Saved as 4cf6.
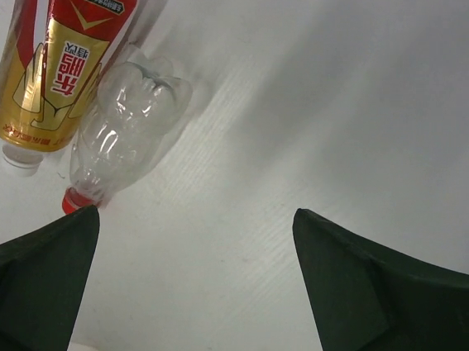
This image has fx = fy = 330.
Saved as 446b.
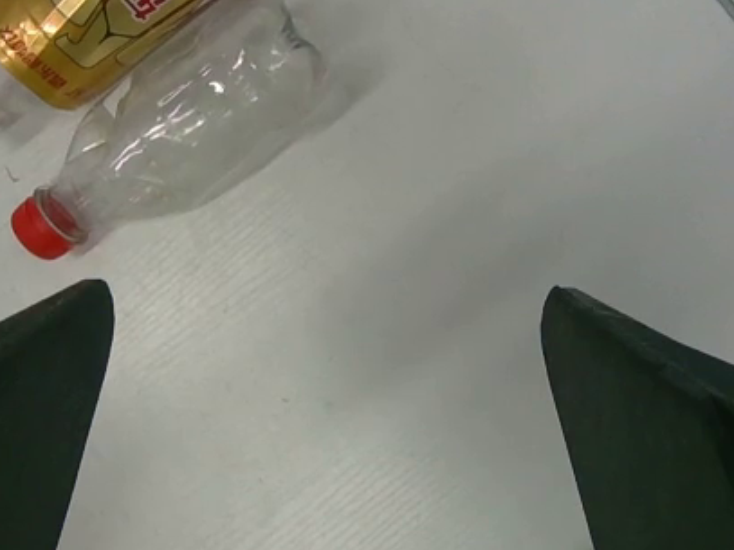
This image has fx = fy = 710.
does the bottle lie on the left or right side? left
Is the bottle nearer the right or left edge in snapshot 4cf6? left
